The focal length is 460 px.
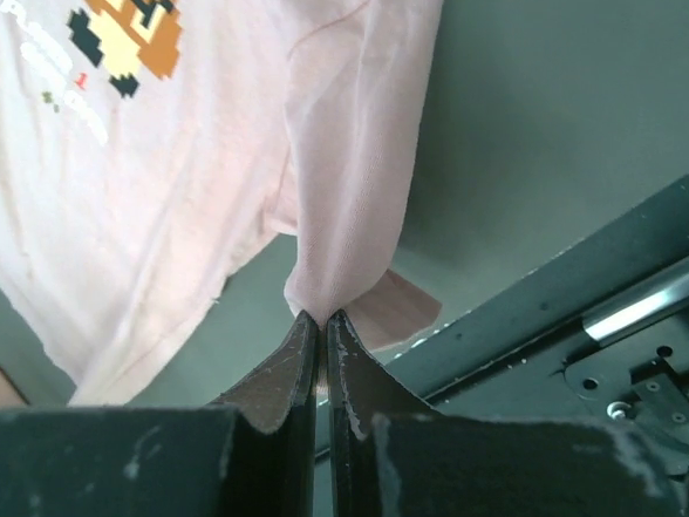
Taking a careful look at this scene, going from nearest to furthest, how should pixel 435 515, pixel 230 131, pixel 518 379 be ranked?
pixel 435 515 < pixel 518 379 < pixel 230 131

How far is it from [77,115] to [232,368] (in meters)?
0.248

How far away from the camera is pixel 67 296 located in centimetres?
47.0

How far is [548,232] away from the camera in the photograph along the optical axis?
240mm

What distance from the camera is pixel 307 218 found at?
18.1cm

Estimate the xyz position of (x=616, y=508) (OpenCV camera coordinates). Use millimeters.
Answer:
(18, 16, 30)

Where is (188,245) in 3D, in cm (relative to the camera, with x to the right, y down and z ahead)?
(-12.5, -1.0, 36.3)

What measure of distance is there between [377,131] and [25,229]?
1.480ft

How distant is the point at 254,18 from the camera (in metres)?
0.275

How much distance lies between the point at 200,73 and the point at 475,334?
25.0 centimetres

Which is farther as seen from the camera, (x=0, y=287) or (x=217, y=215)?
(x=0, y=287)

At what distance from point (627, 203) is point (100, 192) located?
38.9 centimetres

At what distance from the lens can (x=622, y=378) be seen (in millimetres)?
242

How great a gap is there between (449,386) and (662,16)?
0.231 metres

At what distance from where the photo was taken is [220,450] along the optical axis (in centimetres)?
3.2

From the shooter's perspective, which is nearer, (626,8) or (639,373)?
(626,8)

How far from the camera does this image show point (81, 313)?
0.468 m

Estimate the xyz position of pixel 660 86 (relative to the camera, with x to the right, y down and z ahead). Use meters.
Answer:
(0.137, -0.075, 0.200)

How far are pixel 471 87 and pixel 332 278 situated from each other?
5.70 inches

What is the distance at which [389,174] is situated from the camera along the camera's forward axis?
0.573 ft

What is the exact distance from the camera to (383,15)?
0.223m

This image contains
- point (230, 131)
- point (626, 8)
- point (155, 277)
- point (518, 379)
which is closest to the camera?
point (626, 8)

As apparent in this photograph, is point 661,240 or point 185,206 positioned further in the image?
point 185,206
